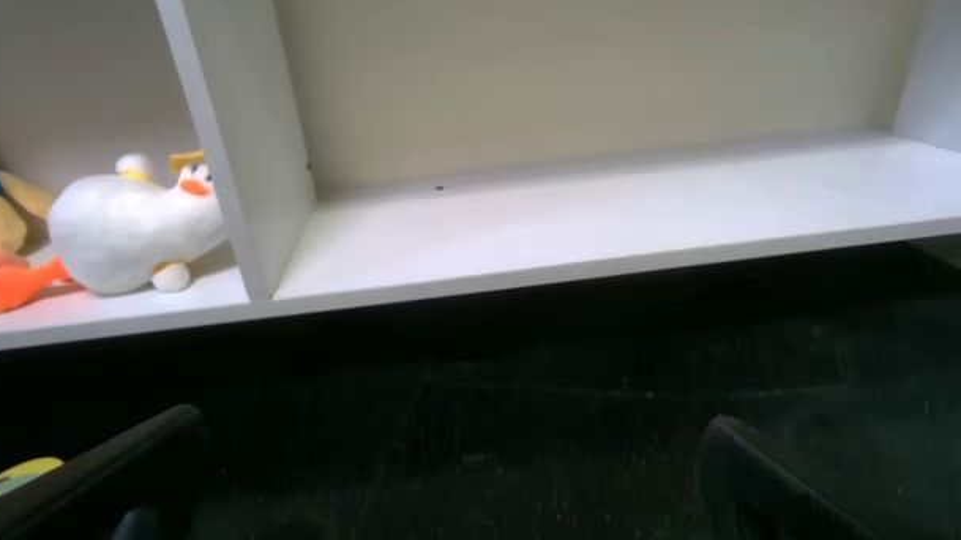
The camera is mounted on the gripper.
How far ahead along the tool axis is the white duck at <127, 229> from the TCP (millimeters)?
Approx. 209 millimeters.
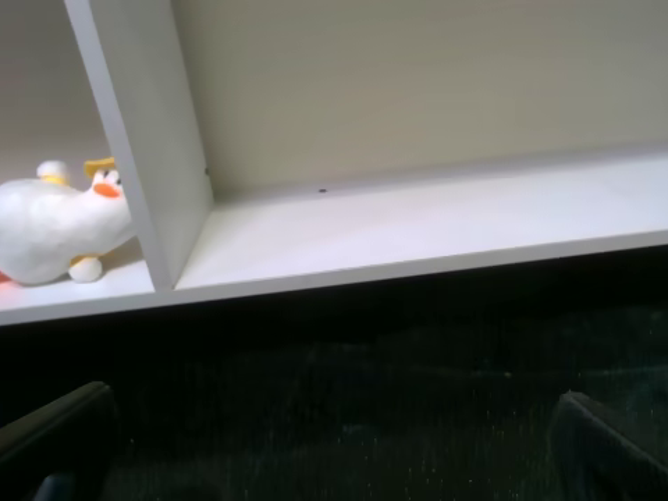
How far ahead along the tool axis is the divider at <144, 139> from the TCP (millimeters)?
Approx. 219 millimeters.
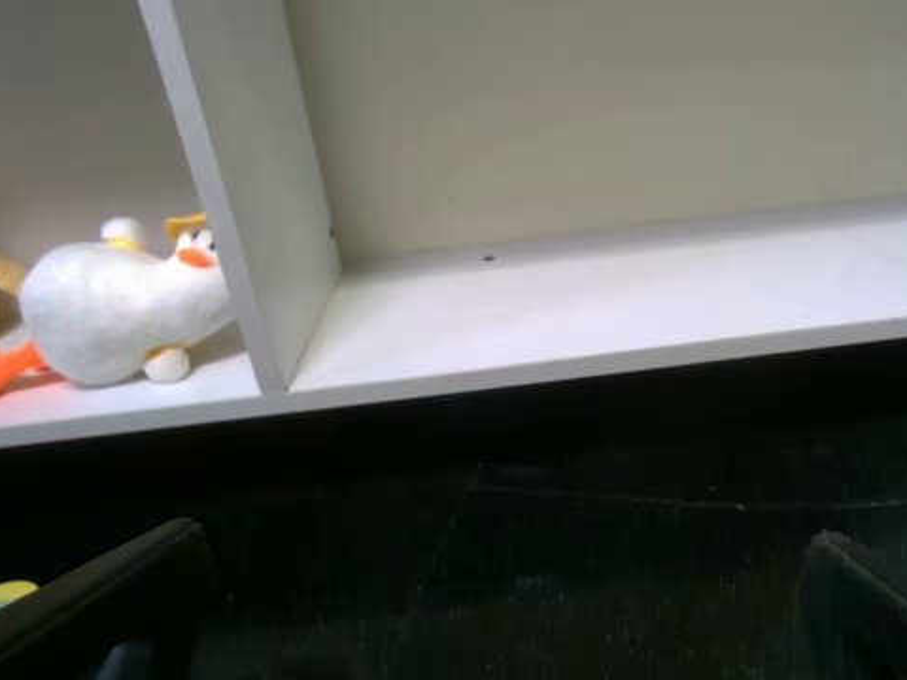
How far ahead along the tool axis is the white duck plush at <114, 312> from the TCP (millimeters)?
Approx. 208 millimeters.
